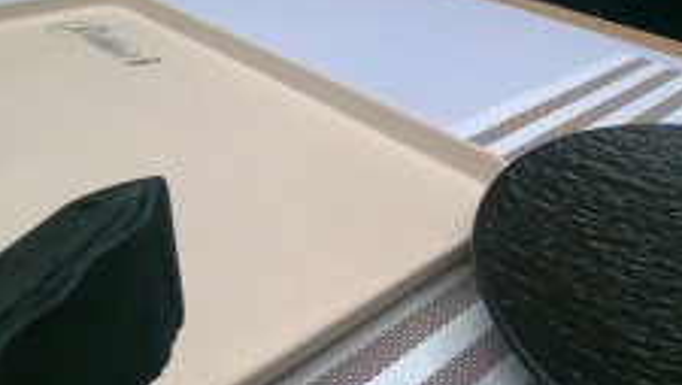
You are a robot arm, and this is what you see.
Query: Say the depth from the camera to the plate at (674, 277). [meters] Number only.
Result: 0.217
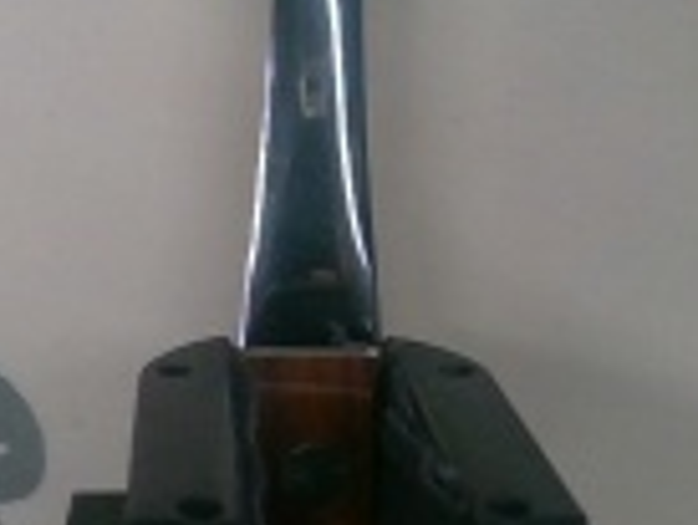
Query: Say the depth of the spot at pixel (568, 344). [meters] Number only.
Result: 0.114
